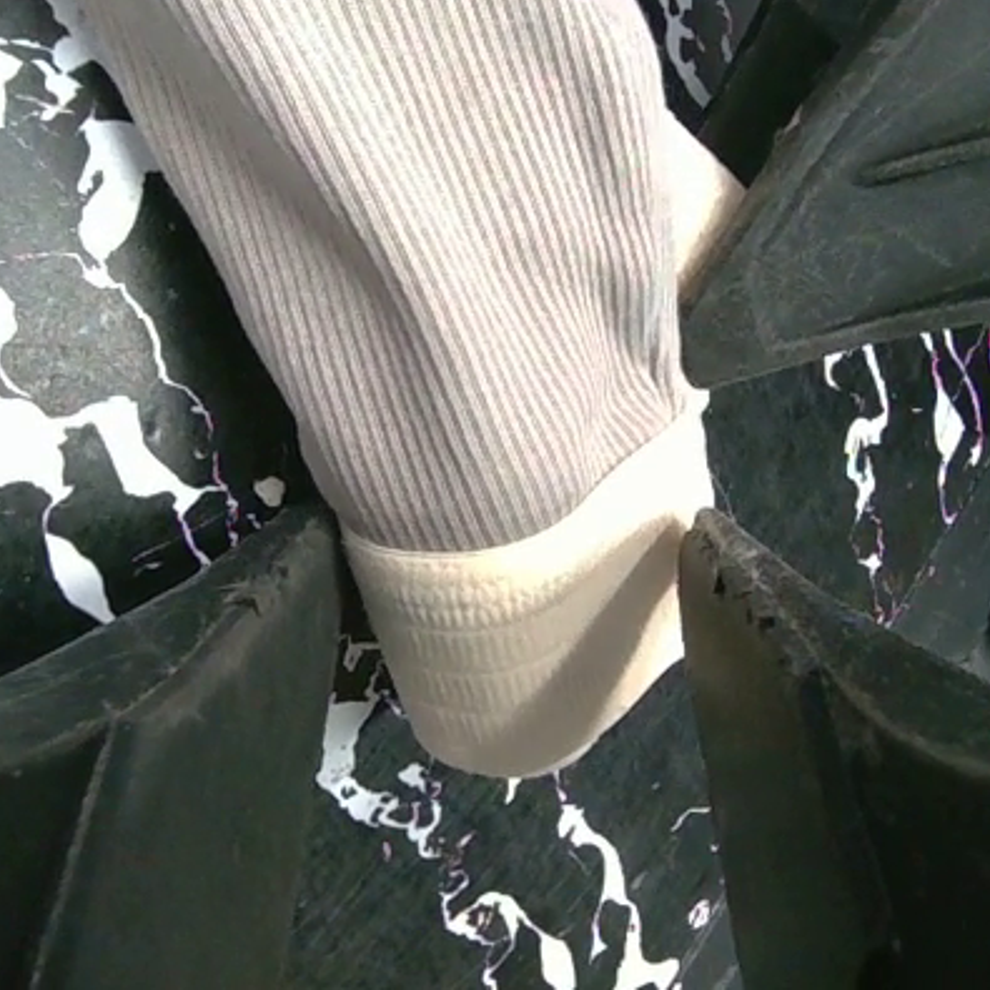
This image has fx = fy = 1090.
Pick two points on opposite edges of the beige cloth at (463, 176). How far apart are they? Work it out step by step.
Physical size: about 5.5 cm
Edges: (232, 290), (657, 81)
Size in the image = sqrt((657 - 232)^2 + (290 - 81)^2) = 474 px
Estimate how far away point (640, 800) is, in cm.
20.8
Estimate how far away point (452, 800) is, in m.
0.17
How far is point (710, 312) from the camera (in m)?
0.15
